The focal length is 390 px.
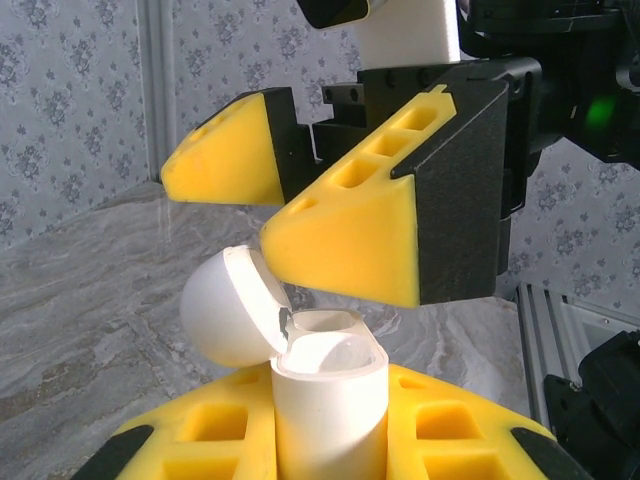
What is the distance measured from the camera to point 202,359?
0.443 meters

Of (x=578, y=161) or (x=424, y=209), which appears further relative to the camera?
(x=578, y=161)

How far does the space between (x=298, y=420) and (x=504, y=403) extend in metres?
0.483

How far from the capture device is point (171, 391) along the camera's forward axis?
403 millimetres

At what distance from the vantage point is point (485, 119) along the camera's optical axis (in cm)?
9.3

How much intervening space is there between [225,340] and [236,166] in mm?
122

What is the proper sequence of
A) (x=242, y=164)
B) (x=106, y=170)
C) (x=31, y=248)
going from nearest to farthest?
(x=242, y=164) → (x=31, y=248) → (x=106, y=170)

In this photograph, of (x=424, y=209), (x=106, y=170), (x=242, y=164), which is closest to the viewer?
(x=424, y=209)

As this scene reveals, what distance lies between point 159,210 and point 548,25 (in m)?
0.651

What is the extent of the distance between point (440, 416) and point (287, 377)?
3.0 cm

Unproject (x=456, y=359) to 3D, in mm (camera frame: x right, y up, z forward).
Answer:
(180, -155, 508)

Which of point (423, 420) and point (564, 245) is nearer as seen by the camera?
point (423, 420)

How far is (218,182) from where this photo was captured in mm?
182

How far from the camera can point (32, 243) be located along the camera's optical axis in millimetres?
559

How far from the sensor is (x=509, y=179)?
125 millimetres

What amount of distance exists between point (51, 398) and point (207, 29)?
1.950 ft

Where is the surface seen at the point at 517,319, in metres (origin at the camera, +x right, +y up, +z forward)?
(0.306, -0.121, 0.597)

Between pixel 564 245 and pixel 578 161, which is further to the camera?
pixel 564 245

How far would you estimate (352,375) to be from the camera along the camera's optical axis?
6.3cm

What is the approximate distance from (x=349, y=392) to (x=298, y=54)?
670mm

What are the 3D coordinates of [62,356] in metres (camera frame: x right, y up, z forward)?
(-0.273, -0.124, 0.415)

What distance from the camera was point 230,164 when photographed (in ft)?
0.598

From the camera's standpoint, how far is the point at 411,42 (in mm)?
152
